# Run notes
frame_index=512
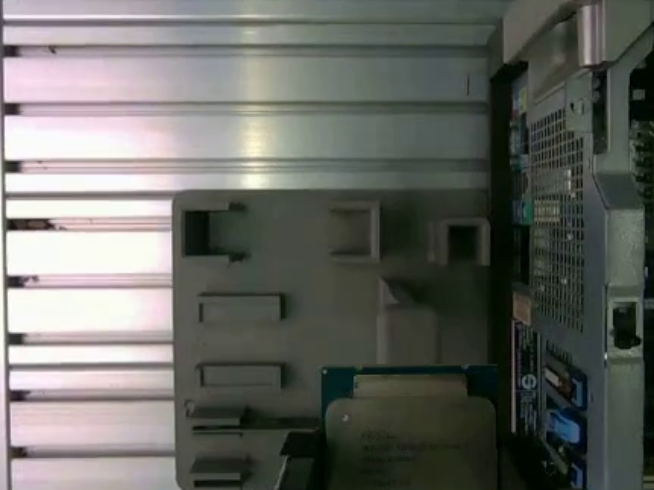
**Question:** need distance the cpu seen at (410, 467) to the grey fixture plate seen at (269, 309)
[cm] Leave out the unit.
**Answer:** 26.6

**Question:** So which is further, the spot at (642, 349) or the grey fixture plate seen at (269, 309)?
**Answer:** grey fixture plate seen at (269, 309)

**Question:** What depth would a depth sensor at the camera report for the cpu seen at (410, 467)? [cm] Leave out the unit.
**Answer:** 14.5

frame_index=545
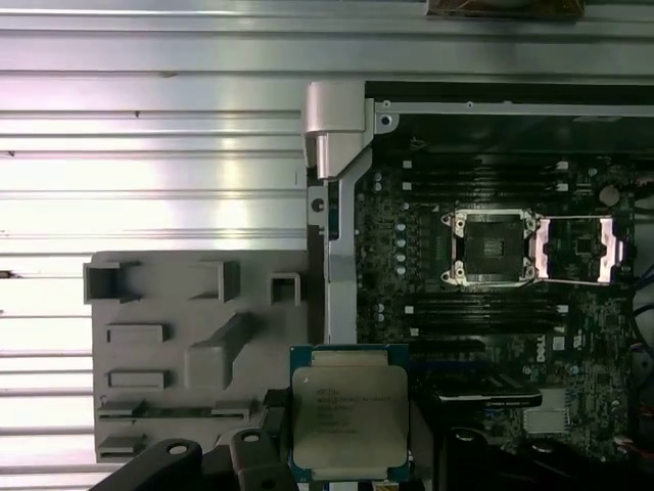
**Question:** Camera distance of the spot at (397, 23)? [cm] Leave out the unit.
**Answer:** 41.0

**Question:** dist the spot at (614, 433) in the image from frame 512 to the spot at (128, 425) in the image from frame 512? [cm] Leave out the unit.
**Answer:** 32.2

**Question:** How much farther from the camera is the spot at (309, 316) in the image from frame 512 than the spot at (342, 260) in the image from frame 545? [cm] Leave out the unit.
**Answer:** 16.3

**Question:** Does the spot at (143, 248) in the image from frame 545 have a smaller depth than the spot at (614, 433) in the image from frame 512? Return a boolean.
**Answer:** false

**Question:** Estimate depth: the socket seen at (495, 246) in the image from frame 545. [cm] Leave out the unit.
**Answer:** 39.2

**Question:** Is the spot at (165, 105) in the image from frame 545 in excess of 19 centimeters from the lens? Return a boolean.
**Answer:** true

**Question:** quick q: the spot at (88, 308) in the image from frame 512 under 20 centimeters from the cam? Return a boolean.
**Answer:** false

